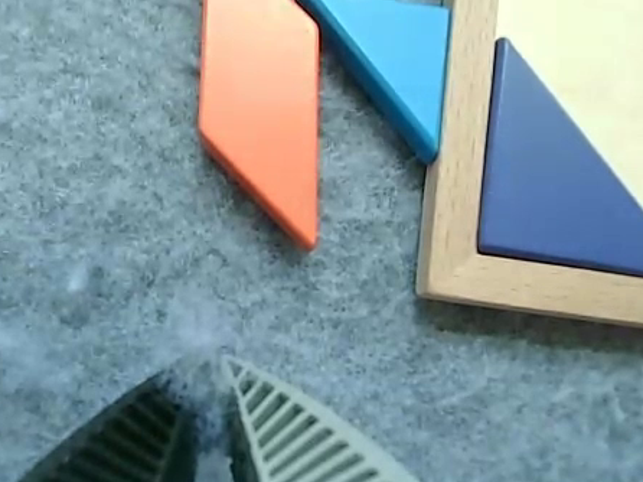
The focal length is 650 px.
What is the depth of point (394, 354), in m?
0.138
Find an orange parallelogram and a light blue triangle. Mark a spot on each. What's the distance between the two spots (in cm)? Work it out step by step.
Orange parallelogram: pixel (258, 78), depth ≈ 13.6 cm
Light blue triangle: pixel (389, 42), depth ≈ 13.9 cm
Offset across the image ≈ 2.9 cm
Depth offset = 13.9 − 13.6 = 0.3 cm
Straight-line distance = √(offset across the image² + depth offset²) = √(2.9² + 0.3²) = 2.9 cm
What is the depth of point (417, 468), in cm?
13.5
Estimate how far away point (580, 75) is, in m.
0.147
